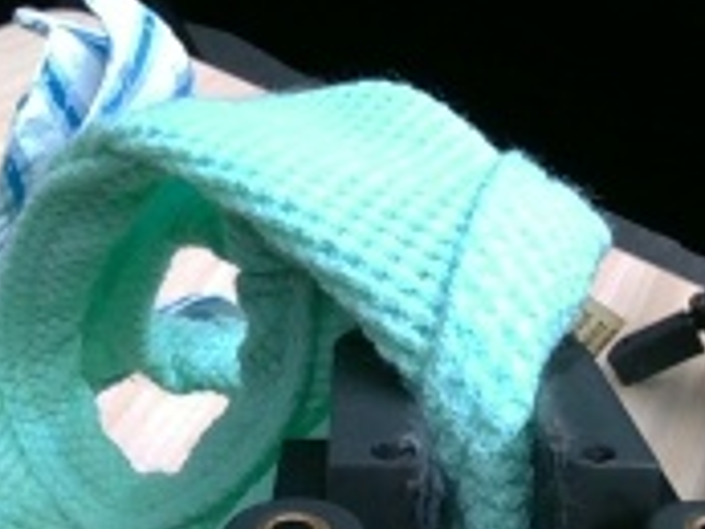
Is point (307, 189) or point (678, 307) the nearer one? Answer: Point (307, 189), by the look of it.
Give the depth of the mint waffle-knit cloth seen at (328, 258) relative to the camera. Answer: About 3.5 inches.
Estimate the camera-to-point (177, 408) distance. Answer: About 13.6 inches from the camera.
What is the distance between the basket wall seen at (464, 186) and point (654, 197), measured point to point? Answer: I don't see the basket wall anywhere in the frame.
